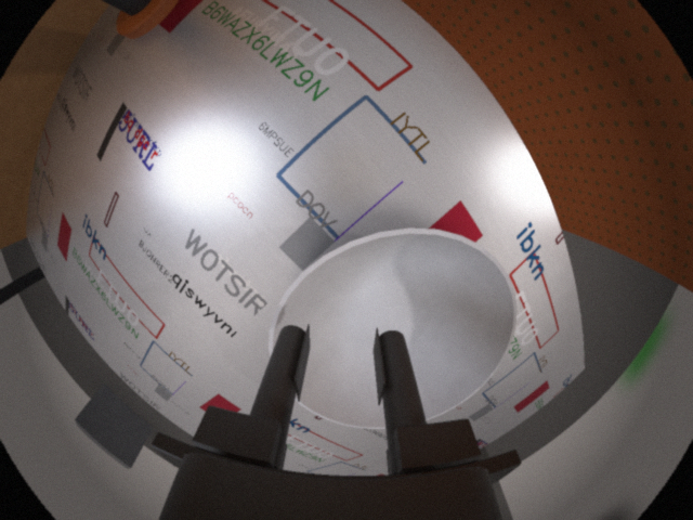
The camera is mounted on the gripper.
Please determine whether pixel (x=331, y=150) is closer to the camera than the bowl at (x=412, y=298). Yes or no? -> Yes.
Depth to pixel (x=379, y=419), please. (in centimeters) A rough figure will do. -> The depth is 19 cm.
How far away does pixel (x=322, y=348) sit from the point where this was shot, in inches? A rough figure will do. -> It's roughly 8 in from the lens.
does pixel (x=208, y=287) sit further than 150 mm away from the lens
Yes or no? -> Yes.
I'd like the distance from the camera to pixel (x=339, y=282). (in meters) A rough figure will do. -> It's roughly 0.19 m from the lens.
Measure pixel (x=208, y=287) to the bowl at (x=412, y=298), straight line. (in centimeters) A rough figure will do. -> Close to 19 cm.
